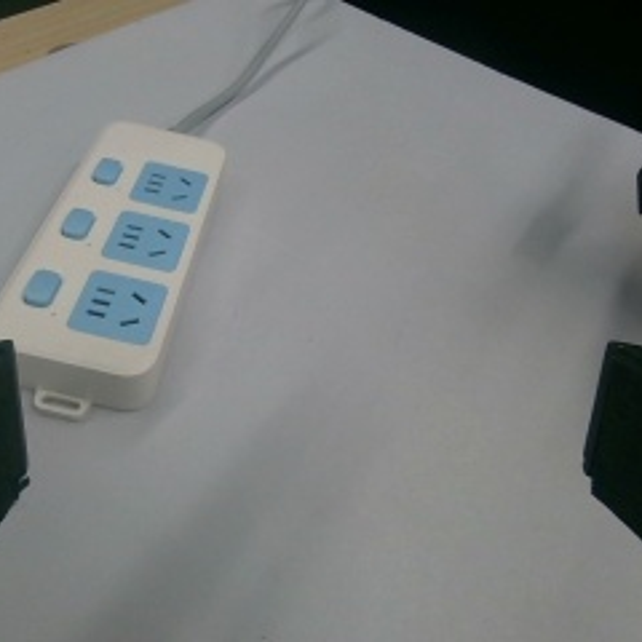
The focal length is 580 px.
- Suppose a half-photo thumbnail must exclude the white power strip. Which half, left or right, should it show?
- right
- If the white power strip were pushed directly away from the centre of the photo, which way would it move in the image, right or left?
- left
